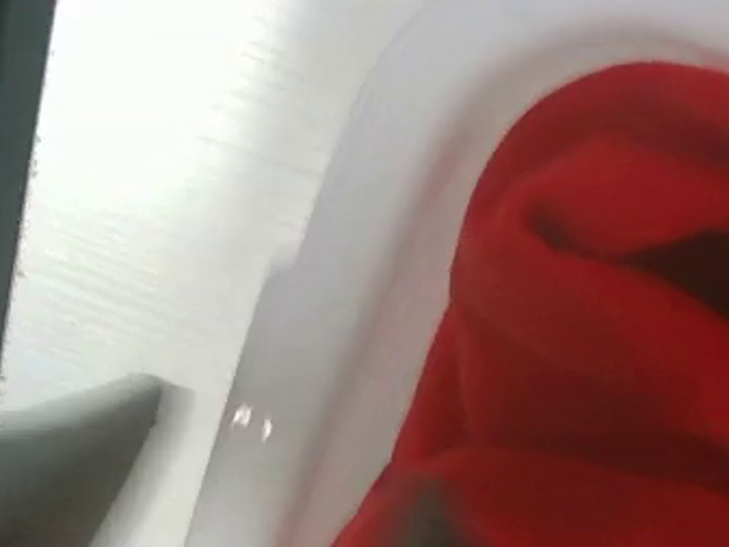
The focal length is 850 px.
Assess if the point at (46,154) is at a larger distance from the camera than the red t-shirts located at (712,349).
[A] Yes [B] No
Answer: [A]
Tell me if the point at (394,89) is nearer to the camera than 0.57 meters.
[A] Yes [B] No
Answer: [A]
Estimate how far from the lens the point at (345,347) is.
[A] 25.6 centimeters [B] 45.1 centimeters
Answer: [A]
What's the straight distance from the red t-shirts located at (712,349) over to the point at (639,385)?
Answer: 1.7 centimeters
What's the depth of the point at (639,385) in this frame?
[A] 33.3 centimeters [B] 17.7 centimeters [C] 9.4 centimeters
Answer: [B]
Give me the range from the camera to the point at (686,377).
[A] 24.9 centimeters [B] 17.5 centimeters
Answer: [B]
